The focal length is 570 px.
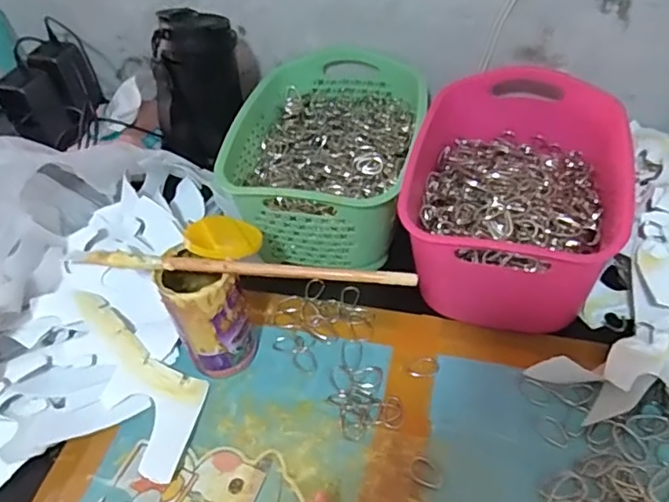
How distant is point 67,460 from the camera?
485 millimetres

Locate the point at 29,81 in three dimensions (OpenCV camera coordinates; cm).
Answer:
(-37.3, -20.8, 69.6)

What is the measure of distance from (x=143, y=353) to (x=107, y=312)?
5.5 centimetres

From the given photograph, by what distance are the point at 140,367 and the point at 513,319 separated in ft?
1.129

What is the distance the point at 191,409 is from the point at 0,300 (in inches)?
8.07

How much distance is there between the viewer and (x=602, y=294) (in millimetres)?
554

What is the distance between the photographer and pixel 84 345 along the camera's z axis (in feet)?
1.741

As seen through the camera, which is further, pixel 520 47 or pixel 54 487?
pixel 520 47

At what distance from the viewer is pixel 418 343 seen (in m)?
0.538

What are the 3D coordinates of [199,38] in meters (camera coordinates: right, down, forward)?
(-0.143, -0.225, 0.603)

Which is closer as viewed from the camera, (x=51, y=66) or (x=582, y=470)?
(x=582, y=470)

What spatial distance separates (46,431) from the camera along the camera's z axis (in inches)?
19.15

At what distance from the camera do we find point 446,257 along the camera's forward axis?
50.3cm

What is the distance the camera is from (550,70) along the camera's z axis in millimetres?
613

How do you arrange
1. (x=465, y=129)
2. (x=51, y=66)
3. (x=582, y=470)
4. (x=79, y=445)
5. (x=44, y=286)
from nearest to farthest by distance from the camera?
(x=582, y=470) → (x=79, y=445) → (x=44, y=286) → (x=465, y=129) → (x=51, y=66)

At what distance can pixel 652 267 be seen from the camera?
1.568 feet

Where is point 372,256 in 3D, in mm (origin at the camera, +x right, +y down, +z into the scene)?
(39, 5, 584)

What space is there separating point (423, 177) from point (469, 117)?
0.410 ft

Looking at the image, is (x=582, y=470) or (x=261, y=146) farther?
(x=261, y=146)

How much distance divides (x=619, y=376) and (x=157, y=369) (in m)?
0.396

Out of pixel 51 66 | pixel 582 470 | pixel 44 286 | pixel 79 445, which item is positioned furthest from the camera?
pixel 51 66

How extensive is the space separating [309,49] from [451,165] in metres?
0.236

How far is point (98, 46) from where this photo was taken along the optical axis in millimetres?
770
